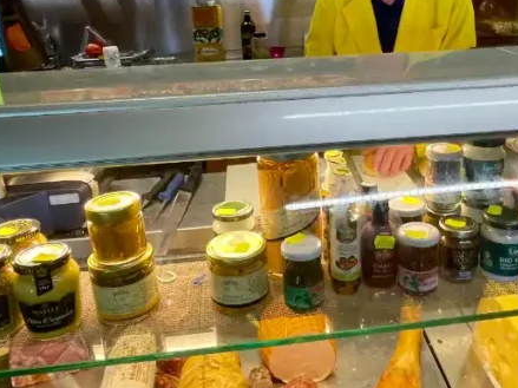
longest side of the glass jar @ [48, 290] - 10.1 centimetres
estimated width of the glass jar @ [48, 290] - 6.7 centimetres
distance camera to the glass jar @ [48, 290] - 69.7 centimetres
